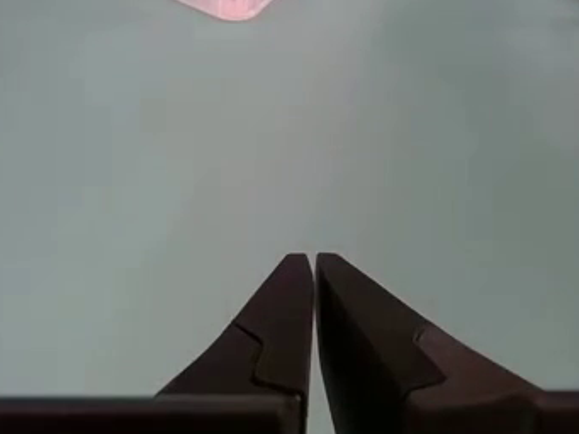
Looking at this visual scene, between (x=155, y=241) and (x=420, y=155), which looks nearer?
(x=155, y=241)

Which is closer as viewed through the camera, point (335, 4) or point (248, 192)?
point (248, 192)

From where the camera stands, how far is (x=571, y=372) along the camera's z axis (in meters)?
0.285

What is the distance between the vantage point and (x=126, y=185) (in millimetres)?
310

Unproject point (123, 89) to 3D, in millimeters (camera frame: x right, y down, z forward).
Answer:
(-108, -83, 354)

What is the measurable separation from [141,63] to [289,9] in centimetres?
13.1

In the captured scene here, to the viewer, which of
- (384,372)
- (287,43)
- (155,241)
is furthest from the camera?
(287,43)

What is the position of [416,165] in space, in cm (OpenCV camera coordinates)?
(8.0, -3.3, 35.3)

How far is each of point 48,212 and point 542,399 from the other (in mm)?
294

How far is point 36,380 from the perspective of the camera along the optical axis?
243 millimetres

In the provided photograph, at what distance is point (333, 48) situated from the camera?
0.409 metres

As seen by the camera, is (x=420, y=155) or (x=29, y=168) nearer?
(x=29, y=168)

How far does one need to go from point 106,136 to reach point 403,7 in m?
0.269

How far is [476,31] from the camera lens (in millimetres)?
447

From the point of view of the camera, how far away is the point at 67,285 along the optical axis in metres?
0.270

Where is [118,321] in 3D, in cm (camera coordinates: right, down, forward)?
(-8.2, 4.9, 26.4)

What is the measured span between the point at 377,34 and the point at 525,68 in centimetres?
11.7

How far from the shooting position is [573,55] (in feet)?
1.468

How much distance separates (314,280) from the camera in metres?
0.094

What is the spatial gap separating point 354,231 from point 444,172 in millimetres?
80

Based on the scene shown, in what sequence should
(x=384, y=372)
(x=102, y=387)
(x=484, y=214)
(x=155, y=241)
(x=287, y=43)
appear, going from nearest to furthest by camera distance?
(x=384, y=372) → (x=102, y=387) → (x=155, y=241) → (x=484, y=214) → (x=287, y=43)

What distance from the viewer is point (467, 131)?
0.378m

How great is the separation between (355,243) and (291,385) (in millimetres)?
252
